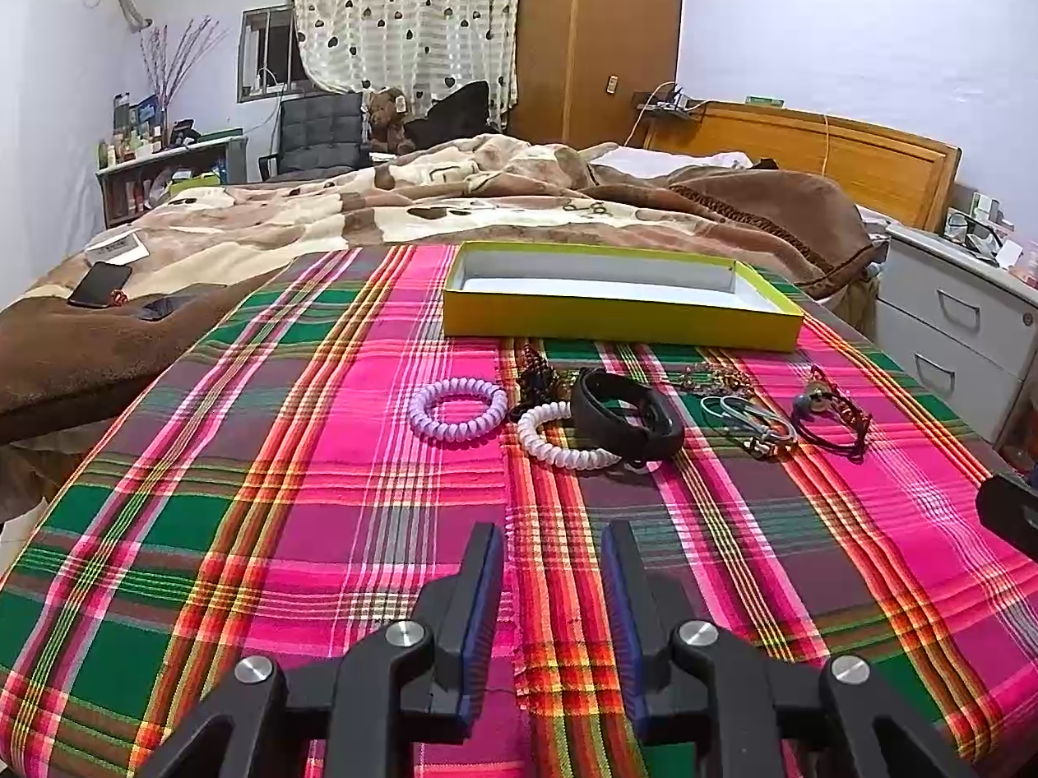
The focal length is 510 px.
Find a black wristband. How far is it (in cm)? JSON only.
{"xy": [651, 442], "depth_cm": 23.3}
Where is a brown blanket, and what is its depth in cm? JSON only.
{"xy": [509, 182], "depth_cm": 121.9}
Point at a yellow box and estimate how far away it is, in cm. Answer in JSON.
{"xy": [687, 316], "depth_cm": 36.0}
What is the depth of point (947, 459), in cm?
26.6
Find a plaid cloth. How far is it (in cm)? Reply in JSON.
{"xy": [266, 505], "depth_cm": 19.5}
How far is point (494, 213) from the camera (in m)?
0.955
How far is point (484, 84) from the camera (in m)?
2.363
